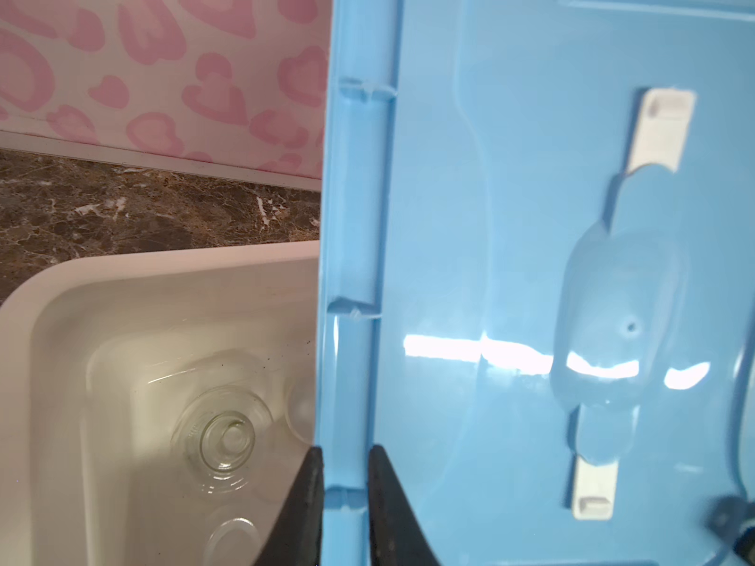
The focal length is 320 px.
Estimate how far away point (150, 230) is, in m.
0.336
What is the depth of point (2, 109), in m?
0.312
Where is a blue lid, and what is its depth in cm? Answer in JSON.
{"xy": [565, 311], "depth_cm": 11.5}
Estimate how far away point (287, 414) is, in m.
0.323
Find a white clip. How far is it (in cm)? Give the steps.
Location: (593, 478)
Opposite edges: (591, 520), (596, 465)
Size in the image = √((596 − 591)² + (520 − 465)²) = 55 px
True size ≈ 2.2 cm
Depth = focal length × true size / size in the image = 320 × 2.2 / 55 = 12.8 cm
